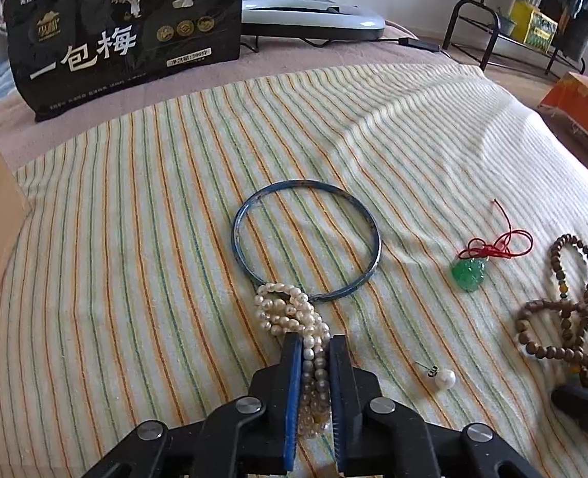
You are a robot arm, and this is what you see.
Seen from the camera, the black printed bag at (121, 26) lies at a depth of twenty-one centimetres.
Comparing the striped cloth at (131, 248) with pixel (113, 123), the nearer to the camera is the striped cloth at (131, 248).
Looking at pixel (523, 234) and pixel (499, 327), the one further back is pixel (523, 234).
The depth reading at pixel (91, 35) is twenty centimetres.
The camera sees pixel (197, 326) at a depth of twelve centimetres.
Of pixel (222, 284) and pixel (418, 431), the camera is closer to pixel (418, 431).
